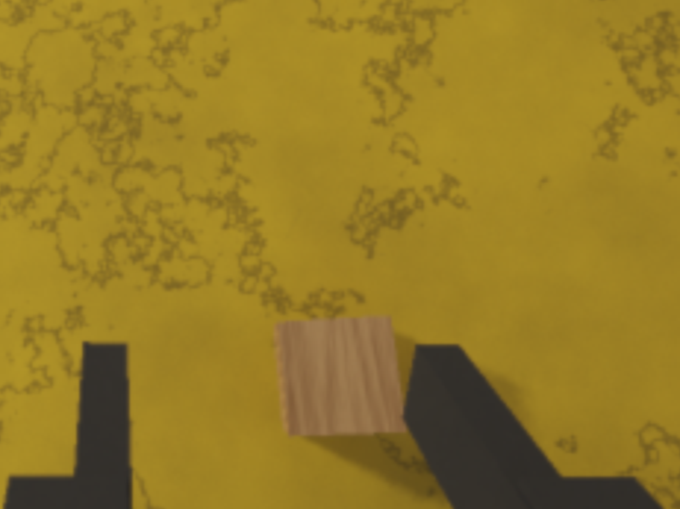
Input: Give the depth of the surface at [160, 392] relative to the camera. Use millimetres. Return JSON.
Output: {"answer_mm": 275}
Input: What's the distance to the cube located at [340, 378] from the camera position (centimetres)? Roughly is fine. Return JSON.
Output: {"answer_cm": 25}
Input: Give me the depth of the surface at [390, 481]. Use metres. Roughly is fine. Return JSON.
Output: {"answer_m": 0.28}
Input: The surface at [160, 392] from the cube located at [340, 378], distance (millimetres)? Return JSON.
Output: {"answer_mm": 71}
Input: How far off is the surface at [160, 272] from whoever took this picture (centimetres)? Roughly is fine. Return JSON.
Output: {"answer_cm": 28}
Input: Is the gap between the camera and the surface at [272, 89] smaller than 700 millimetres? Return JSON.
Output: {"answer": true}
